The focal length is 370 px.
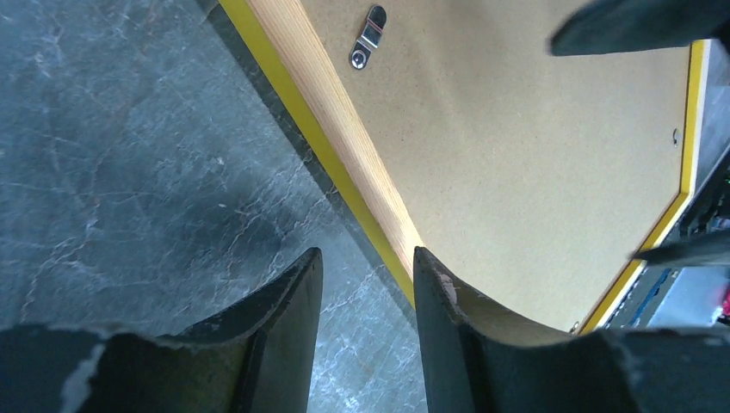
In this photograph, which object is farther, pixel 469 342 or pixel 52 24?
pixel 52 24

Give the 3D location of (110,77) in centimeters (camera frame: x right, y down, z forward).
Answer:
(-7.2, -3.6, 10.3)

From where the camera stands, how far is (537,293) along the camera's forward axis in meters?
0.27

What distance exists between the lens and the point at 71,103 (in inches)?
3.91

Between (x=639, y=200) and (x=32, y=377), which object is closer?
(x=32, y=377)

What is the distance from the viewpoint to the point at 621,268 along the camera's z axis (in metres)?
0.36

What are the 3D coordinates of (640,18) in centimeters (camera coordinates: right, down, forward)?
(8.0, -5.6, 10.9)

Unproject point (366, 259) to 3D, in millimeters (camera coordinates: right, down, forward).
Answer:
(-2, 25, 177)

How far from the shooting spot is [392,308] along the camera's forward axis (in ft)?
0.65

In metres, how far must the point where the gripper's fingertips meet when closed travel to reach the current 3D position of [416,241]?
0.03

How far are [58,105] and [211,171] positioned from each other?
0.140 feet

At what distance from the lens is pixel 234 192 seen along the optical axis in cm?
13.2

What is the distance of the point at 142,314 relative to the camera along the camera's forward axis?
12.5cm

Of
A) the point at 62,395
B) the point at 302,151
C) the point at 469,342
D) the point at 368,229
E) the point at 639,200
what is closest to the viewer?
the point at 62,395

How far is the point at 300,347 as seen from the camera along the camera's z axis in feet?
0.31

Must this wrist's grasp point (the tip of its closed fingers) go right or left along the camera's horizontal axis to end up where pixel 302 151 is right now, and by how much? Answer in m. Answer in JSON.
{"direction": "left", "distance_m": 0.024}

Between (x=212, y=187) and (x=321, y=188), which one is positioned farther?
(x=321, y=188)

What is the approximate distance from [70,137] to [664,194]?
468mm

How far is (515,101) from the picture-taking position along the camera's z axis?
196 mm

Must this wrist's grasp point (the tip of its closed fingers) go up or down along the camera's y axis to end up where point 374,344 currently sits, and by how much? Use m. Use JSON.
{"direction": "down", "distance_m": 0.054}

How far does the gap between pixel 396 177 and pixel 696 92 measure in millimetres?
344

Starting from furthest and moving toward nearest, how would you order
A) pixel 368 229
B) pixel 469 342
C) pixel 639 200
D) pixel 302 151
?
pixel 639 200 → pixel 368 229 → pixel 302 151 → pixel 469 342

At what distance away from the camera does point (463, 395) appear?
0.221 feet

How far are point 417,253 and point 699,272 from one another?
720mm

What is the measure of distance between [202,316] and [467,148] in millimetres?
138

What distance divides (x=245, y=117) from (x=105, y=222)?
0.05m

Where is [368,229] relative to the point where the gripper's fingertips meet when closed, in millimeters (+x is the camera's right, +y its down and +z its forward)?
(1, -9, 15)
